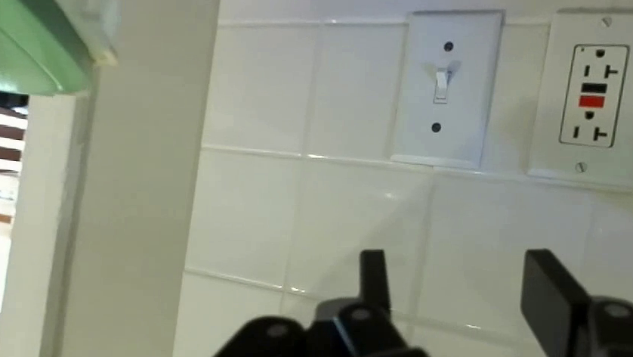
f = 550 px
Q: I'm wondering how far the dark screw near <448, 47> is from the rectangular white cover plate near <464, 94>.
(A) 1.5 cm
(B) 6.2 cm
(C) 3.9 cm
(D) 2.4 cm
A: (C)
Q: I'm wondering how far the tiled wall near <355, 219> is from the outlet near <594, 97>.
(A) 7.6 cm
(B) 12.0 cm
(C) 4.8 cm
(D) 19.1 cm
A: (D)
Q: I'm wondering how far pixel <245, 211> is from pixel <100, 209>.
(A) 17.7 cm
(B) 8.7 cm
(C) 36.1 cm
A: (A)
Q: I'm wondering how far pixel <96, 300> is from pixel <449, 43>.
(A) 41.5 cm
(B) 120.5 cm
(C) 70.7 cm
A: (A)
